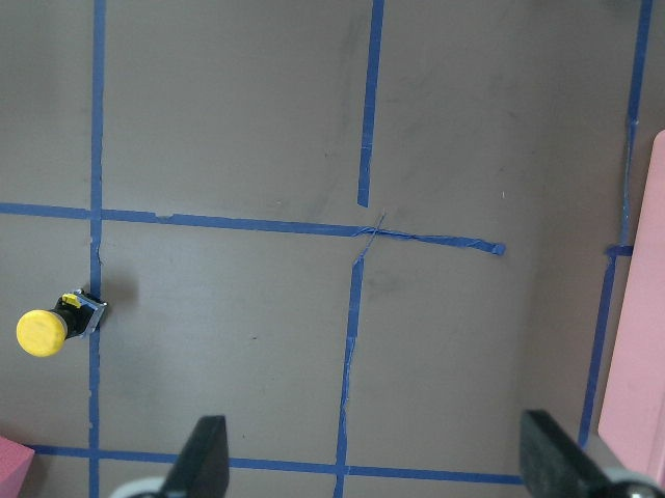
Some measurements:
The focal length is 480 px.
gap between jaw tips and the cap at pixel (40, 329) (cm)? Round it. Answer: About 33 cm
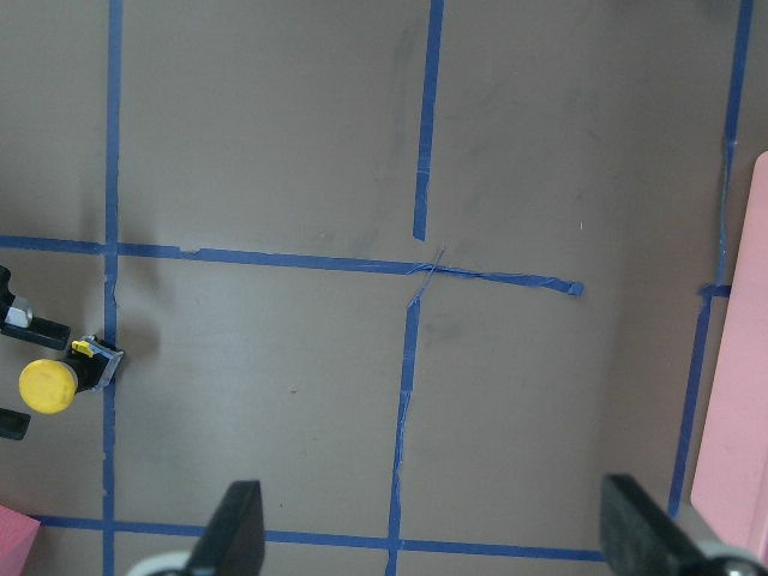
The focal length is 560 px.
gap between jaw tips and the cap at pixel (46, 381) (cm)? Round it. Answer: About 33 cm
